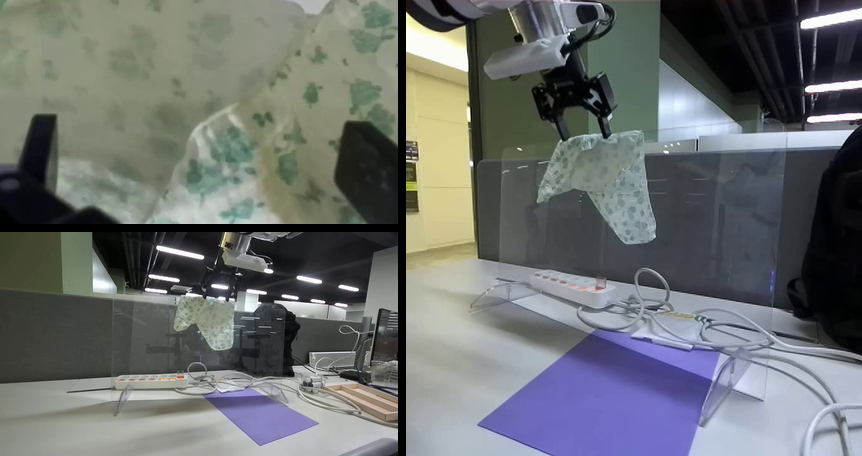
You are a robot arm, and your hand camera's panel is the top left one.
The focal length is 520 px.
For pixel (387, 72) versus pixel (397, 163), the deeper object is pixel (387, 72).
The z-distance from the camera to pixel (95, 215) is 9.6 cm.
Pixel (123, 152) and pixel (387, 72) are 11.7 cm apart.
